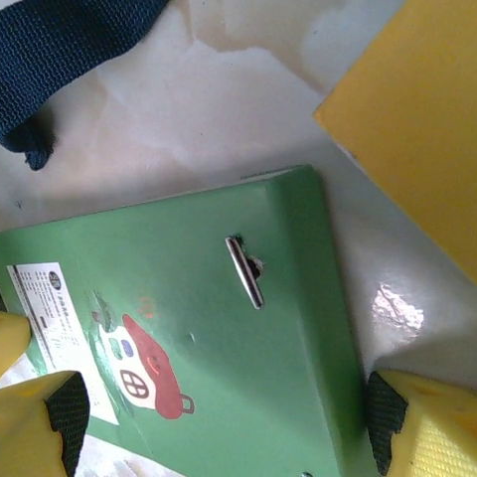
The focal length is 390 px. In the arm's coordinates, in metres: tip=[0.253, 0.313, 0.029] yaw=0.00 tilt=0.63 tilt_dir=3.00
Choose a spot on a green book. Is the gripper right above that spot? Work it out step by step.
Green book: at (195, 307)
Where the gripper would land: (228, 389)
Offset right in the image ≈ -0.009 m
Offset up in the image ≈ 0.020 m
Image right, in the arm's axes = (cos(yaw), sin(yaw)) = (cos(0.00), sin(0.00)) = (1.000, 0.000)
Image up, in the arm's axes = (-sin(yaw), cos(yaw)) = (0.000, 1.000)
Move = offset right × image right + offset up × image up = -0.009 × (1.000, 0.000) + 0.020 × (0.000, 1.000) = (-0.009, 0.020) m
Goal = tip + move = (0.253, 0.313) + (-0.009, 0.020) = (0.244, 0.333) m
Distance to move = √((-0.009)² + 0.020²) = 0.022 m
Lined up (within 0.02 m)? 0.022 ≥ 0.02, so no
